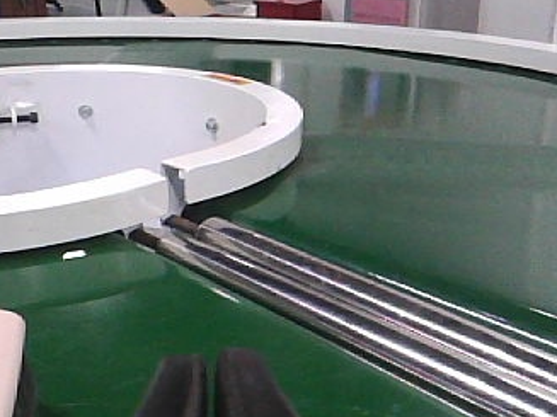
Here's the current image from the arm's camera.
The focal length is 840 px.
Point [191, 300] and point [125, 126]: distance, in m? 0.608 metres.
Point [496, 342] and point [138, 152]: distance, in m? 0.699 metres.
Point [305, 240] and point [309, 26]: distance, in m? 0.963 metres.
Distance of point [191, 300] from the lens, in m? 0.563 metres.
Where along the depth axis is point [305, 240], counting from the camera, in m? 0.678 metres.
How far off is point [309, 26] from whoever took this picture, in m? 1.568 metres.
